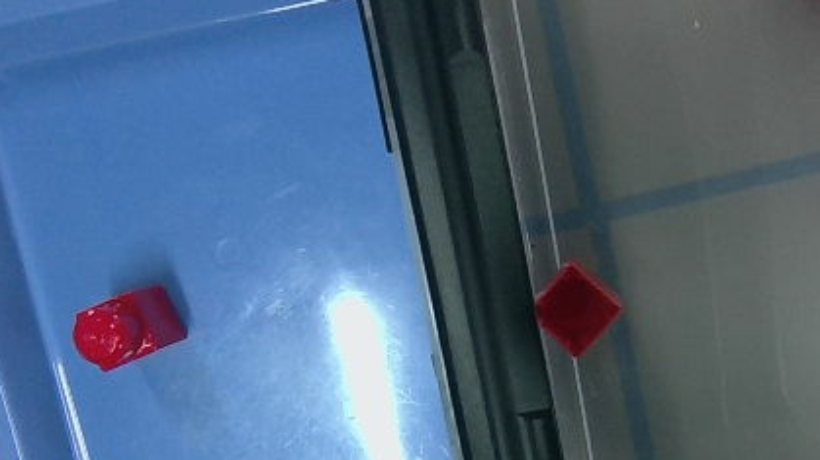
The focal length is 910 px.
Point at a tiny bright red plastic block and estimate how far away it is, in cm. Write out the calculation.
Position in the image: (578, 306)
Opposite edges: (550, 284), (603, 333)
Span in the image = √((603 - 550)² + (333 - 284)²) = 72 px
True span ≈ 3.2 cm
Distance from the camera = focal length × true span / span in the image = 910 × 3.2 / 72 = 40.4 cm
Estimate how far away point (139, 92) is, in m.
0.450
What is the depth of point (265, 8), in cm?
44.0
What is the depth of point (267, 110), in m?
0.450
